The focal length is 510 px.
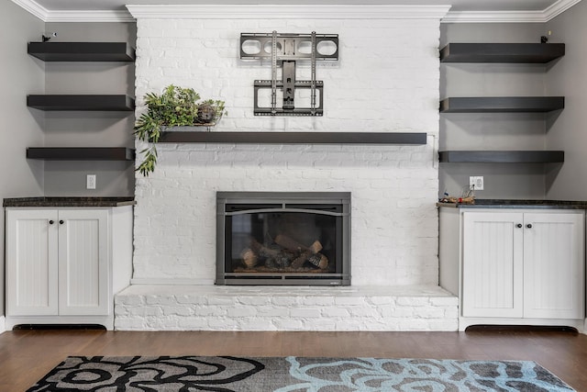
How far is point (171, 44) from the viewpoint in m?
3.91

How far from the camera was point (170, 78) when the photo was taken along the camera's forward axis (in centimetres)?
391

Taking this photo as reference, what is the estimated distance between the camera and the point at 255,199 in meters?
3.89

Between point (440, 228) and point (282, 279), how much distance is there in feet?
4.17

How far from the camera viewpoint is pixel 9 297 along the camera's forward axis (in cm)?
338

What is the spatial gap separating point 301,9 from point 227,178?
1397 mm

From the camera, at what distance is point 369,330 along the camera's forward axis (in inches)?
137

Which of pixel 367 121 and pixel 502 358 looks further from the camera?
pixel 367 121

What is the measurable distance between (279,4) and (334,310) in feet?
7.48

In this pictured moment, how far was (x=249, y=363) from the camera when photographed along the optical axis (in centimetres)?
278

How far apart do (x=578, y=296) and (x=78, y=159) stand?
368 centimetres

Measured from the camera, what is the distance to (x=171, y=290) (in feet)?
12.0

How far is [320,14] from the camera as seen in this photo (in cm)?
389

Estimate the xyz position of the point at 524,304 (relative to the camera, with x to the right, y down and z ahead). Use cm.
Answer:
(154, 72, 342)

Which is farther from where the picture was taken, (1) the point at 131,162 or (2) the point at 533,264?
(1) the point at 131,162

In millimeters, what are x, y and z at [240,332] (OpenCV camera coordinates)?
(-354, 917, 3430)

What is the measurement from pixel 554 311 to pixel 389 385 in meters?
1.58

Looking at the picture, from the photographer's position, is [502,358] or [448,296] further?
[448,296]

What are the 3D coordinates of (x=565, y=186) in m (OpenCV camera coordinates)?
(2.00, -0.07, 3.75)

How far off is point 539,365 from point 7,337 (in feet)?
10.5

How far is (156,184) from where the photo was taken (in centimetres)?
393
